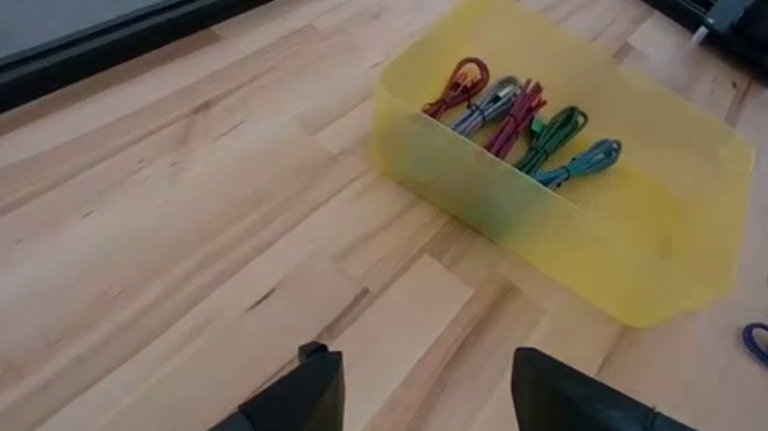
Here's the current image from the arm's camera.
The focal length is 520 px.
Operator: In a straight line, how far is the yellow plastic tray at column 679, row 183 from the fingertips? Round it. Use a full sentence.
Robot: Right now, the yellow plastic tray is 40 centimetres from the gripper tips.
